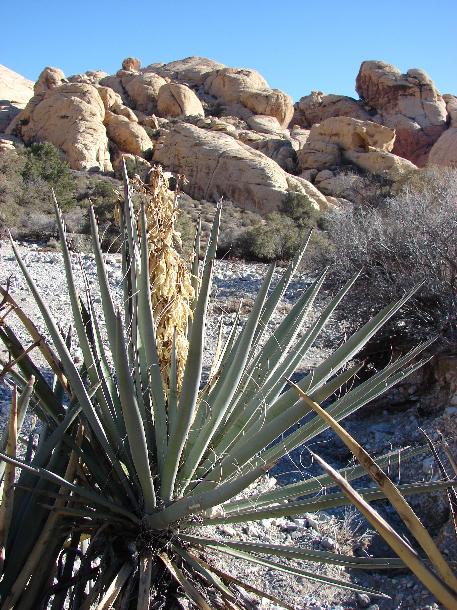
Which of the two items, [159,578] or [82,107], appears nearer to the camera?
[159,578]

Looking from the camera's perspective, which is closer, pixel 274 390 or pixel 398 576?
pixel 274 390

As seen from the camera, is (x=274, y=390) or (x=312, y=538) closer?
(x=274, y=390)

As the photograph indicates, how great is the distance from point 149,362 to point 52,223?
11.7m

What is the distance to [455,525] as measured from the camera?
666mm

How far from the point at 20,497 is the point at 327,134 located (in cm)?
3239

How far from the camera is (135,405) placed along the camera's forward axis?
2.80 ft

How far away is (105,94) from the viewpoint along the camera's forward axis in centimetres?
2886

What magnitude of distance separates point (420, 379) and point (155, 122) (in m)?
31.0

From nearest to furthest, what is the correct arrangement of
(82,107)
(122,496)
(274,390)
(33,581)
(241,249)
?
1. (33,581)
2. (122,496)
3. (274,390)
4. (241,249)
5. (82,107)

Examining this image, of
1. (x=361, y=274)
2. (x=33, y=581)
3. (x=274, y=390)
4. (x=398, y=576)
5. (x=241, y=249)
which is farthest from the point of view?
(x=241, y=249)

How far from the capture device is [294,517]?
2.85 meters

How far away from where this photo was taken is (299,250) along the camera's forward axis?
154 cm

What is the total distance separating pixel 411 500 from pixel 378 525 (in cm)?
326

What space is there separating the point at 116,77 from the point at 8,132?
584 inches

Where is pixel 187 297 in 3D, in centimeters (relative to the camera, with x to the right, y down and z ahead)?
(-14, -3, 129)

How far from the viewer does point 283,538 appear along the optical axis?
2.63 metres

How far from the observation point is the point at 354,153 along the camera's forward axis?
27734 mm

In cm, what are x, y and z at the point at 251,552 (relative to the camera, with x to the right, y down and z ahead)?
(9, 96, 141)

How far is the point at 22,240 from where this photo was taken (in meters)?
10.6

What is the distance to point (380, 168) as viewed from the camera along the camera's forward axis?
84.7 feet

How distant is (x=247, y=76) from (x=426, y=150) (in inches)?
776

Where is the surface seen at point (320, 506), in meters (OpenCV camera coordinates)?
(0.24, 0.53, 0.97)
